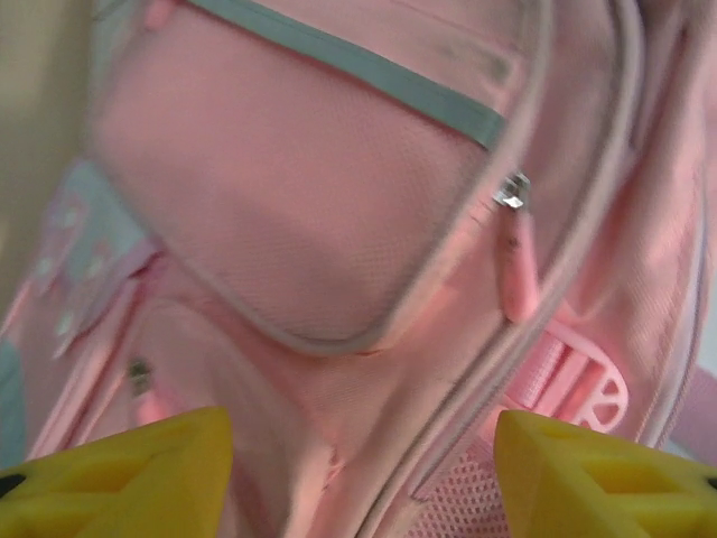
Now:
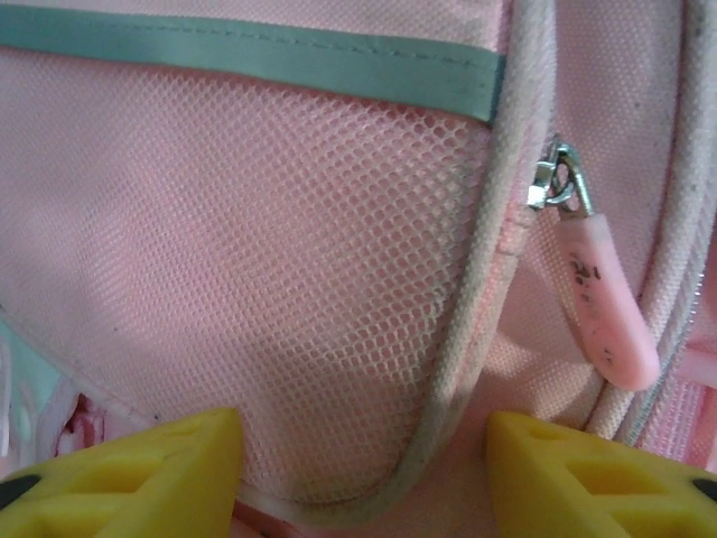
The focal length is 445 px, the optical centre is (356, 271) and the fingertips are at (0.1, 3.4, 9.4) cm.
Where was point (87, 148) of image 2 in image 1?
[239, 87]
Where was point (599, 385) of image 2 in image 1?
[502, 321]
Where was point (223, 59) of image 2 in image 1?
[358, 71]
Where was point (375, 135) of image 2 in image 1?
[423, 136]
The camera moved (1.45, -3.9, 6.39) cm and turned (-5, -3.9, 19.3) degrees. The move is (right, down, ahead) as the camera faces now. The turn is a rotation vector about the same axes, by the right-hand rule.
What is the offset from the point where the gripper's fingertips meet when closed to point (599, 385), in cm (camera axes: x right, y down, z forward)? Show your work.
In image 1: (502, 321)
Lens distortion: small
Without the rotation = (502, 321) rotated by (5, 3.9, -19.3) degrees = (538, 226)
Shift in y = 226 − 385 = -159 px
Pixels from centre = 226 − 271 = -45 px
Depth = (focal length × move down − pixels from centre × move ahead) ÷ shift = (445 × (-3.9) − (-45) × 6.39) ÷ (-159) = (-1735.5 − (-287.55)) ÷ (-159) = -1447.95 ÷ (-159) = 9.1 cm
Right of the camera = (x − centre x) × depth ÷ focal length = (599 − 356) × 9.1 ÷ 445 = 5.0 cm
Down from the camera = (y − centre y) × depth ÷ focal length = (385 − 271) × 9.1 ÷ 445 = 2.3 cm
From the fingertips = (right, down, depth) − fingertips = (5.0, 2.3, 9.1) − (0.1, 3.4, 9.4) = (4.9, -1.1, -0.3) cm
Between the fingers? maybe
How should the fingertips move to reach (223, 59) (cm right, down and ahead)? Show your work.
In image 1: (358, 71)
Lens distortion: small
Without the rotation = (358, 71) rotated by (5, 3.9, -19.3) degrees = (313, 30)
Shift in x = 313 − 223 = 90 px
Pixels from centre = 313 − 356 = -43 px
Depth = (focal length × move right − pixels from centre × move ahead) ÷ shift = (445 × 1.45 − (-43) × 6.39) ÷ 90 = (645.25 − (-274.77)) ÷ 90 = 920.02 ÷ 90 = 10.2 cm
Right of the camera = (x − centre x) × depth ÷ focal length = (223 − 356) × 10.2 ÷ 445 = -3.0 cm
Down from the camera = (y − centre y) × depth ÷ focal length = (59 − 271) × 10.2 ÷ 445 = -4.9 cm
From the fingertips = (right, down, depth) − fingertips = (-3.0, -4.9, 10.2) − (0.1, 3.4, 9.4) = (-3.1, -8.3, 0.8) cm
Between the fingers? no
